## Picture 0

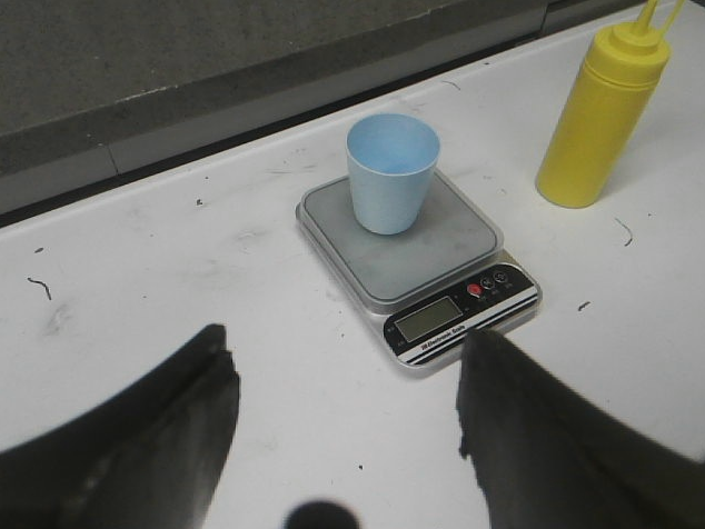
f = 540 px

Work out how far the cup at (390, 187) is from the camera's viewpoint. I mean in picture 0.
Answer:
Approximately 41.1 cm
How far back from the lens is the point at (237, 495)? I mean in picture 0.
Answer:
Approximately 37.5 cm
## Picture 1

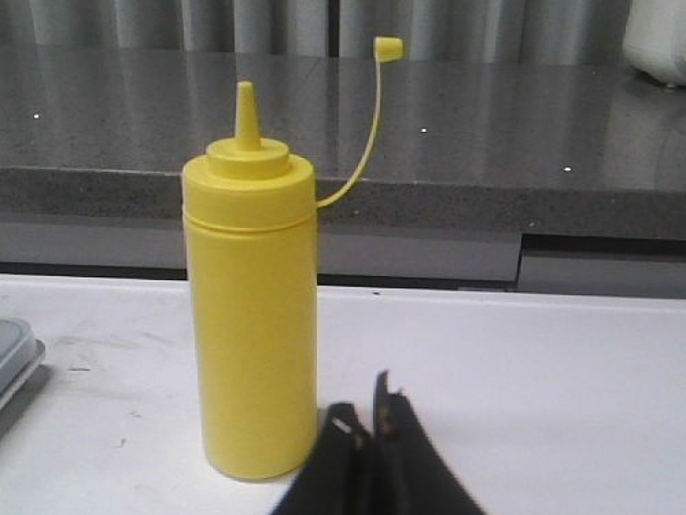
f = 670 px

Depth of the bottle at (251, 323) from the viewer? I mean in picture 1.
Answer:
Approximately 31.5 cm
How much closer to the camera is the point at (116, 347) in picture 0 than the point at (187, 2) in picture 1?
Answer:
62.7 cm
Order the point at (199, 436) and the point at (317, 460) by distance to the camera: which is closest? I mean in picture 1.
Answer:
The point at (317, 460)
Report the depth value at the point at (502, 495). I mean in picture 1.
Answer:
Approximately 35.4 cm
